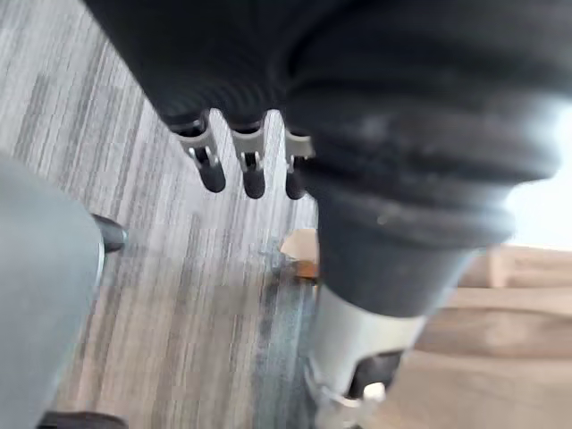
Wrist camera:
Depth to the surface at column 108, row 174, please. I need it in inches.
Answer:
~20 in
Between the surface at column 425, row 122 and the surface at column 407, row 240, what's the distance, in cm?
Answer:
~2 cm
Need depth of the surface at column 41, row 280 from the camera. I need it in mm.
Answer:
~159 mm
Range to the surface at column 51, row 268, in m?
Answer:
~0.17 m
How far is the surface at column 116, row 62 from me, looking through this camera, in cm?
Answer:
~55 cm
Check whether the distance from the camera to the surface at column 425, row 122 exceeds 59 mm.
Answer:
no
